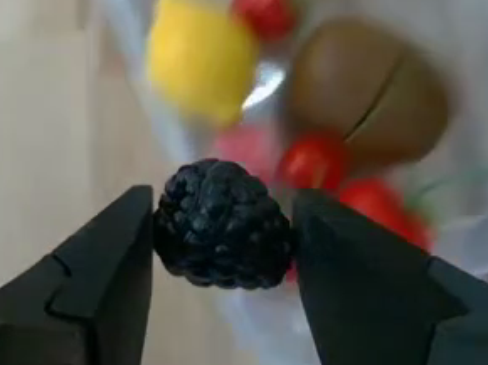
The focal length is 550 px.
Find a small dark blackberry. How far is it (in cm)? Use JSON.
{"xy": [222, 224], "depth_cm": 9.7}
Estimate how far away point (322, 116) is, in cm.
21.1
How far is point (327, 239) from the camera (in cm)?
8.7
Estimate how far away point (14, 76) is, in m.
0.250
